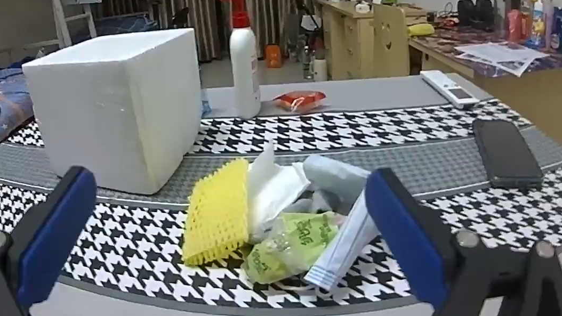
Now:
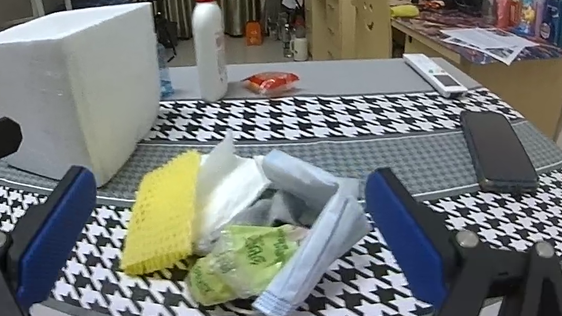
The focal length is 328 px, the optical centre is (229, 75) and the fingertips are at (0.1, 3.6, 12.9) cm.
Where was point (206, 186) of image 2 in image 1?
[254, 188]
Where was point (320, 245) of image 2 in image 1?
[357, 226]
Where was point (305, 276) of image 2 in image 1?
[347, 251]
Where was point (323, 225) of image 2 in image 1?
[358, 211]
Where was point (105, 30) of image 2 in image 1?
[160, 53]
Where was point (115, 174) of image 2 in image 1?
[166, 183]
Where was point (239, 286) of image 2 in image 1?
[292, 262]
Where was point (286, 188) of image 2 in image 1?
[324, 186]
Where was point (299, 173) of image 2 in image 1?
[337, 171]
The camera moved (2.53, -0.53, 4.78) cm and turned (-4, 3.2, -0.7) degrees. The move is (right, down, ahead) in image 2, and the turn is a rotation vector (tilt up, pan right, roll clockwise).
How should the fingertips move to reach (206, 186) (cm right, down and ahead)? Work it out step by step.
Same point in image 1: (254, 188)
Lens distortion: too large to triangulate
Estimated depth ≈ 28.5 cm
Right of the camera ≈ -2.2 cm
Down from the camera ≈ 10.1 cm
Offset = (right, down, depth) - fingertips = (-2.2, 10.1, 28.5) - (0.1, 3.6, 12.9) = (-2.3, 6.5, 15.6) cm
Would closing now pinch that exact spot? no
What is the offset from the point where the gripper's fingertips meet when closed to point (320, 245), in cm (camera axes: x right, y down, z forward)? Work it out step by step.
Same point in image 1: (357, 226)
Lens distortion: noticeable, but triangulation still works here
Corrected for the turn = (357, 226) rotated by (4, -3.2, 0.7) degrees = (331, 198)
Shift in y = 198 - 245 = -47 px
Pixels from centre = 198 - 75 = 123 px
Depth = (focal length · move down - pixels from centre · move ahead) / shift = (328 · (-0.53) - 123 · 4.78) / (-47) = (-173.84 - 587.94) / (-47) = -761.78 / (-47) = 16.2 cm
Right of the camera ≈ 5.1 cm
Down from the camera ≈ 9.6 cm
Offset = (right, down, depth) - fingertips = (5.1, 9.6, 16.2) - (0.1, 3.6, 12.9) = (5.0, 6.0, 3.3) cm
Would closing now pinch that exact spot? no
